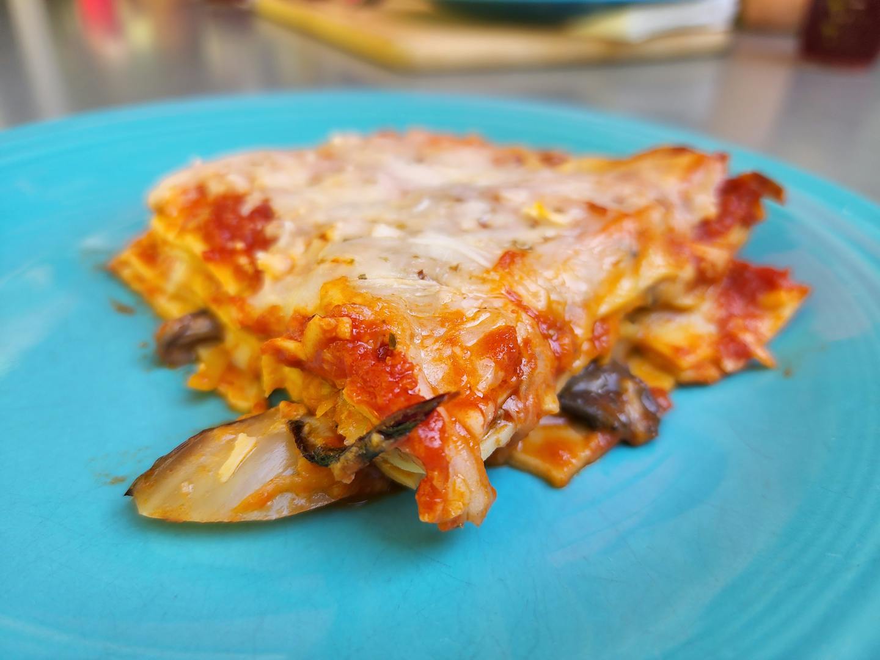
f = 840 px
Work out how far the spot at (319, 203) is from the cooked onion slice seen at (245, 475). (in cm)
6.1 centimetres
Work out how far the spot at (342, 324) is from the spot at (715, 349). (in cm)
7.8 centimetres
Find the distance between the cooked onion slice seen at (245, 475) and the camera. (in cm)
12.9 centimetres
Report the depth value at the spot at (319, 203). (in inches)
6.6 inches
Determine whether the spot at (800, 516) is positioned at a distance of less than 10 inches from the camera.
Yes
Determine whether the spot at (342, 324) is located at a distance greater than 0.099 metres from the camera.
Yes
